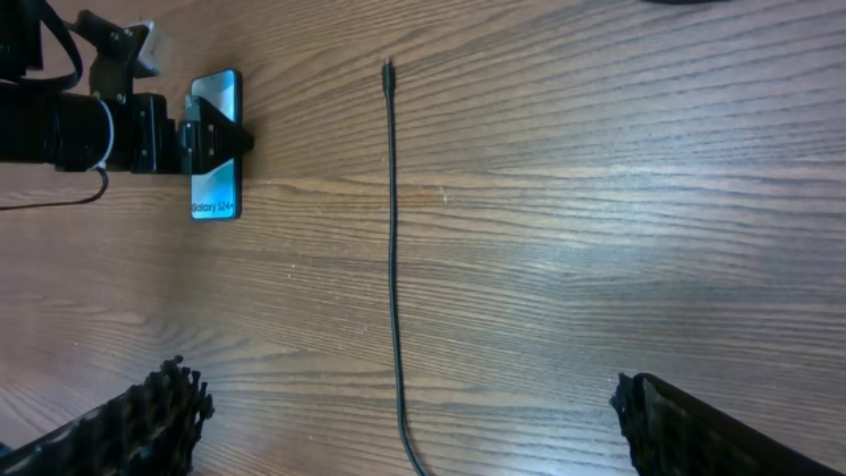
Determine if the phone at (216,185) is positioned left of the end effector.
yes
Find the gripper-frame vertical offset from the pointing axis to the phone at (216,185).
6.9 centimetres down
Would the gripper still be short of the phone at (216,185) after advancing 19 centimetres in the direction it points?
yes
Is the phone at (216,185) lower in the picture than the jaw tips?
no
